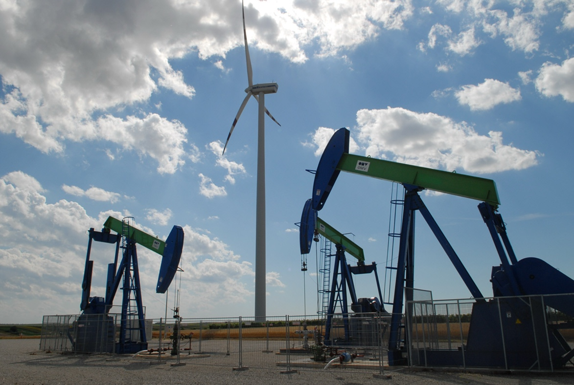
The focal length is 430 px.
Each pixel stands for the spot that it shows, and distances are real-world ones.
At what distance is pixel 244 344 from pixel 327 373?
10647mm

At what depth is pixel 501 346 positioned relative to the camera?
36.4 ft

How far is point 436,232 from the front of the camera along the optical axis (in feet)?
43.5

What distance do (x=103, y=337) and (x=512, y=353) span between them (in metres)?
16.4

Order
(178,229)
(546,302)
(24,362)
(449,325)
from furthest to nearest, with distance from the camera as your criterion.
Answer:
(178,229)
(24,362)
(449,325)
(546,302)

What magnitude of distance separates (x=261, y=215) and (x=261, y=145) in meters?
4.93

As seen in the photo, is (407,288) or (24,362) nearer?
(407,288)

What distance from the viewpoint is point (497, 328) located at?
11164mm

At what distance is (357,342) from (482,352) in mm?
7598

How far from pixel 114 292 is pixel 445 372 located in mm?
16218

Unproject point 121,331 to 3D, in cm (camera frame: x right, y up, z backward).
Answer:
(-760, -642, -1964)

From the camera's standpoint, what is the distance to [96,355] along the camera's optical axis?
63.3 ft

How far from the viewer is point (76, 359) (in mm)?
17781

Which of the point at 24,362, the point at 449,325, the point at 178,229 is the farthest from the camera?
the point at 178,229

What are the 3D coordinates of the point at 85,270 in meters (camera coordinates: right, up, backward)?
(-10.46, -4.05, -22.17)

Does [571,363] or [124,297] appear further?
[124,297]

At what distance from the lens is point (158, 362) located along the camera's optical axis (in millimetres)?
15336

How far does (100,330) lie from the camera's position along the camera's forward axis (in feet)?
63.9

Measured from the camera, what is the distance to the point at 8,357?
18.4 meters

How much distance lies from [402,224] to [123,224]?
14.5 m

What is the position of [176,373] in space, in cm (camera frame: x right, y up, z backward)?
(-322, -528, -1249)

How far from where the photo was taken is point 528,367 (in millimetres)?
10695

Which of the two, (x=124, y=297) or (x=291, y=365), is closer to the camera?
(x=291, y=365)
